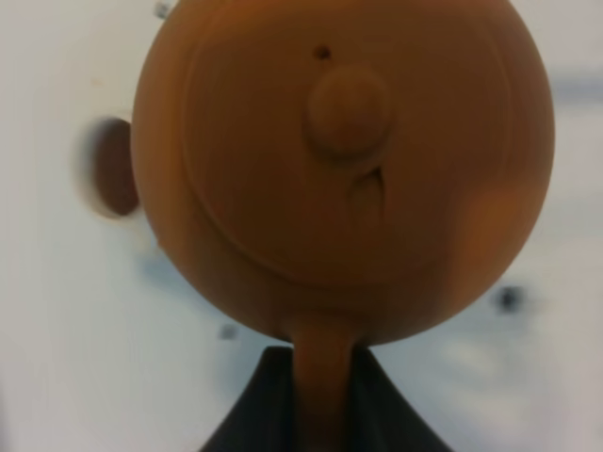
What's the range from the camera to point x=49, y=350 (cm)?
Roughly 37.1cm from the viewpoint.
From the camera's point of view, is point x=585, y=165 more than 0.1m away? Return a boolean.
True
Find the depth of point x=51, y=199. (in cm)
It's 34.9cm away.
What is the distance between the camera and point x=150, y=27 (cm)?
Depth: 29.3cm.
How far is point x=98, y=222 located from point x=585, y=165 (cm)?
About 25.4cm, straight-line.
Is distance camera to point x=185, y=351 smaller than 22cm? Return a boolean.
False
